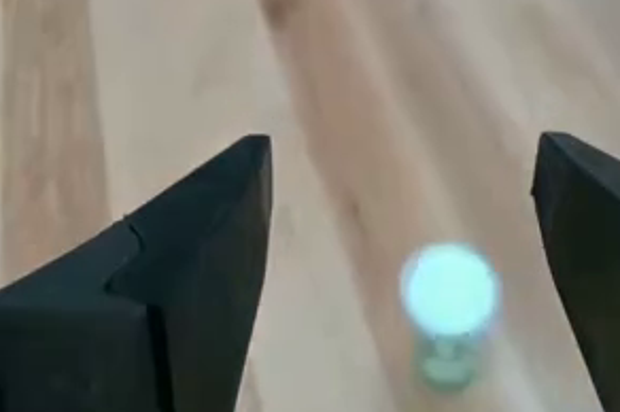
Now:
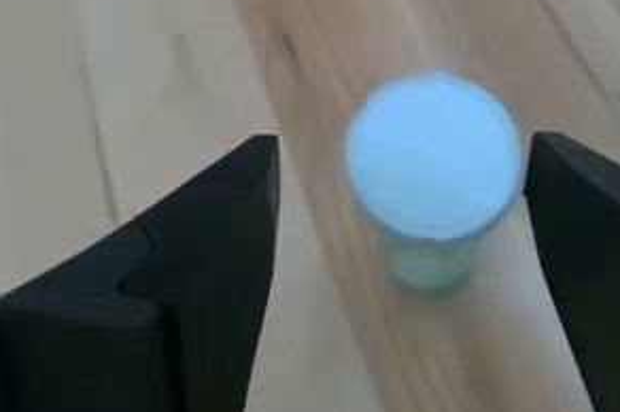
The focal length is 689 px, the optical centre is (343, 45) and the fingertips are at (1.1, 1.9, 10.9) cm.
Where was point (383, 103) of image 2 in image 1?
[417, 262]
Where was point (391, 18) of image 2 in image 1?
[423, 199]
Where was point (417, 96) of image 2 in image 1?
[439, 260]
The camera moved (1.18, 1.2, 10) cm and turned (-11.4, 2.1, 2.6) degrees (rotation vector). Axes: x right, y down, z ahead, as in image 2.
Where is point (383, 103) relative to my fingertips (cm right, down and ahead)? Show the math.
In image 1: (417, 262)
Lens distortion: small, but the point shifts too little to triangulate reliably
Depth ≈ 10.5 cm
Right of the camera = (x − centre x) × depth ÷ focal length = (383 − 343) × 10.5 ÷ 689 = 0.6 cm
Down from the camera = (y − centre y) × depth ÷ focal length = (103 − 45) × 10.5 ÷ 689 = 0.9 cm
Offset = (right, down, depth) − fingertips = (0.6, 0.9, 10.5) − (1.1, 1.9, 10.9) = (-0.5, -1.0, -0.4) cm
Would the fingertips close on that exact spot? maybe
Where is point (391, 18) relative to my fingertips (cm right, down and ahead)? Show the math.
In image 1: (423, 199)
Lens distortion: small
Corrected for the turn = (423, 199) rotated by (11.4, -2.1, -2.6) degrees = (400, 56)
Disparity in y = 56 − 18 = 38 px
Pixels from centre = 56 − 45 = 11 px
Depth = (focal length × move down − pixels from centre × move ahead) ÷ disparity = (689 × 1.2 − 11 × 10) ÷ 38 = (826.8 − 110) ÷ 38 = 716.8 ÷ 38 = 18.9 cm
Right of the camera = (x − centre x) × depth ÷ focal length = (391 − 343) × 18.9 ÷ 689 = 1.3 cm
Down from the camera = (y − centre y) × depth ÷ focal length = (18 − 45) × 18.9 ÷ 689 = -0.7 cm
Offset = (right, down, depth) − fingertips = (1.3, -0.7, 18.9) − (1.1, 1.9, 10.9) = (0.2, -2.6, 8.0) cm
Would the fingertips close on that exact spot? no
